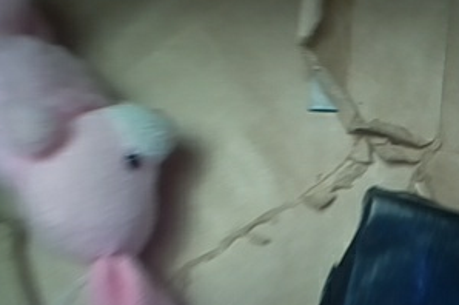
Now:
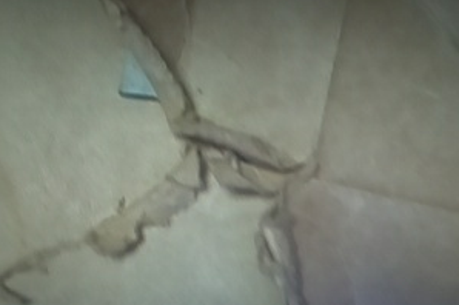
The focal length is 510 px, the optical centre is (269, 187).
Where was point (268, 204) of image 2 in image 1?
[413, 168]
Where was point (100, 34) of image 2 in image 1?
[292, 74]
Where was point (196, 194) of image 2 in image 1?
[366, 167]
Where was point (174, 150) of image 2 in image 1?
[348, 141]
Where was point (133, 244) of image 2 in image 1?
[330, 200]
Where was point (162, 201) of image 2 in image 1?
[345, 172]
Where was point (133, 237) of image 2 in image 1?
[330, 197]
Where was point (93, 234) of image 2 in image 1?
[304, 197]
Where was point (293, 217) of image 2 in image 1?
[429, 176]
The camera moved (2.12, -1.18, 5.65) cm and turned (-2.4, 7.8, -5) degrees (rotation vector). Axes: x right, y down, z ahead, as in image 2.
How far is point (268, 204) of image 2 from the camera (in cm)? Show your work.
Same point in image 1: (413, 168)
Lens distortion: small
Corrected for the turn = (413, 168) rotated by (2.4, -7.8, 5) degrees = (343, 157)
Disparity in x = 343 - 268 = 75 px
Pixels from centre = 343 - 269 = 74 px
Depth = (focal length * move right - pixels from centre * move ahead) / disparity = (510 * 2.12 - 74 * 5.65) / 75 = (1081.2 - 418.1) / 75 = 663.1 / 75 = 8.8 cm
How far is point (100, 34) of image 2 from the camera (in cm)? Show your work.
Same point in image 1: (292, 74)
Lens distortion: small
Corrected for the turn = (292, 74) rotated by (2.4, -7.8, 5) degrees = (233, 51)
Disparity in x = 233 - 100 = 133 px
Pixels from centre = 233 - 269 = -36 px
Depth = (focal length * move right - pixels from centre * move ahead) / disparity = (510 * 2.12 - (-36) * 5.65) / 133 = (1081.2 - (-203.4)) / 133 = 1284.6 / 133 = 9.7 cm
